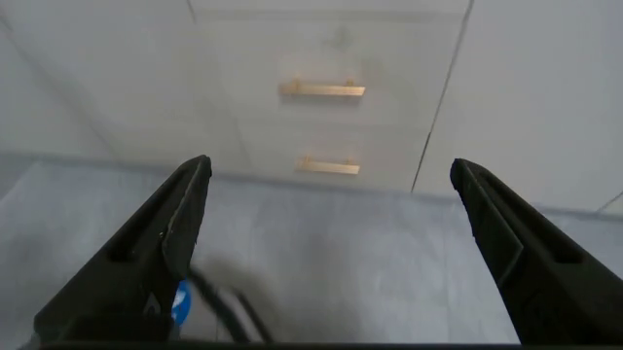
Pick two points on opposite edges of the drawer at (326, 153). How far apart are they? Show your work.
Physical size ≈ 40.4 cm
Edge pixels: (244, 146), (418, 161)
Size in pixels = √((418 - 244)² + (161 - 146)²) = 175 px
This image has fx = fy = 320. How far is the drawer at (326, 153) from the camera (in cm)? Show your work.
Depth = focal length · physical size / size in pixels = 320 · 40.4 / 175 = 73.9 cm
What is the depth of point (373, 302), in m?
0.750
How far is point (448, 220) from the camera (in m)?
0.829
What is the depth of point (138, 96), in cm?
67.6
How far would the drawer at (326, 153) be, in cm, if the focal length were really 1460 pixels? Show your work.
Depth = focal length · physical size / size in pixels = 1460 · 40.4 / 175 = 337.1 cm
